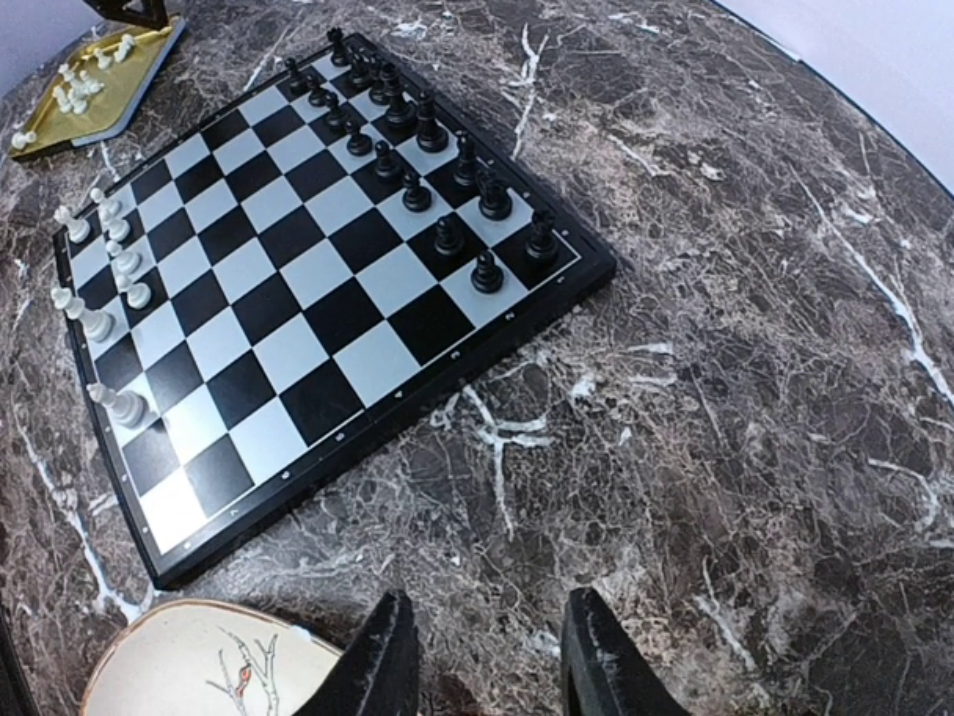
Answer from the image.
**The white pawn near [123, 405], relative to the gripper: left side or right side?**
Left, judging by the image.

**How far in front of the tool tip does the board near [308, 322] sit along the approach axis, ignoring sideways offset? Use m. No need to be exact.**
0.18 m more.

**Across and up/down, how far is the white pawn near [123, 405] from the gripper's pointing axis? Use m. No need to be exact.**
Move 0.19 m left and 0.04 m down.

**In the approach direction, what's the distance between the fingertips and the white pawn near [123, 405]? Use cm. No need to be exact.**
14 cm more.

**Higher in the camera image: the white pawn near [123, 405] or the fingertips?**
In the camera image, the white pawn near [123, 405] appears higher than the fingertips.

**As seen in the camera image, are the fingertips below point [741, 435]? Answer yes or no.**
Yes.

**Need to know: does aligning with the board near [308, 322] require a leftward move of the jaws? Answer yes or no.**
Yes

